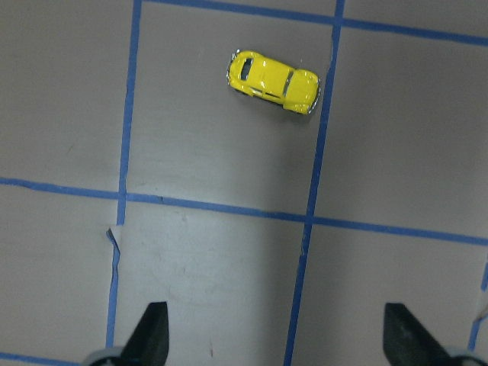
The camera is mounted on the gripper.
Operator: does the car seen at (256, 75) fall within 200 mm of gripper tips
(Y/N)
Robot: N
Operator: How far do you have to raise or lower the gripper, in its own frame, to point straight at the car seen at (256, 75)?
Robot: up 152 mm
